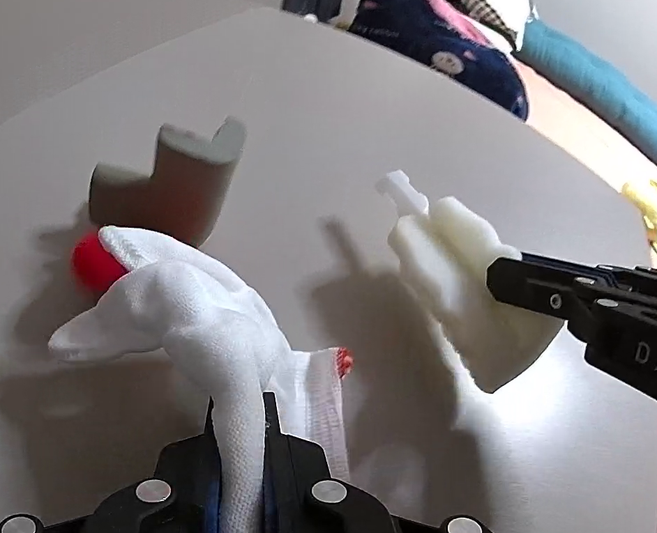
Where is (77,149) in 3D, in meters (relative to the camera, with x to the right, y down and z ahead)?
(-0.148, -0.076, 0.224)

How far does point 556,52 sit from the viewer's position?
1.565m

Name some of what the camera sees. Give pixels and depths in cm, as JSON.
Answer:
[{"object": "white cloth glove", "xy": [187, 301], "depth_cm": 10.1}]

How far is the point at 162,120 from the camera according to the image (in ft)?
0.849

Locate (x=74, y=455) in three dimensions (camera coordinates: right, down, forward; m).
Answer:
(-0.090, 0.068, 0.125)

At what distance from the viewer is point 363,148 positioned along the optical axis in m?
0.292

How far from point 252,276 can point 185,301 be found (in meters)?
0.095

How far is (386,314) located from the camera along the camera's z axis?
0.676ft

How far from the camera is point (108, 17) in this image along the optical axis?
262 millimetres

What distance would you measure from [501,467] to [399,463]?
54 mm

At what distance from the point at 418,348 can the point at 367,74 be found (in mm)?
287

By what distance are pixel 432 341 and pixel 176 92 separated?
24.3cm

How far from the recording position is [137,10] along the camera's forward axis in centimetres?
28.6

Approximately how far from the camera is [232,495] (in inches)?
3.12

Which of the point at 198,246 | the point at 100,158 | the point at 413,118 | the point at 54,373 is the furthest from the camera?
the point at 413,118

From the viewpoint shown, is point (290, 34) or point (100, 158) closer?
point (100, 158)

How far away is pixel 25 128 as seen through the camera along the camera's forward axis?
0.226m

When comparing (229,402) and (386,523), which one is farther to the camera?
(229,402)
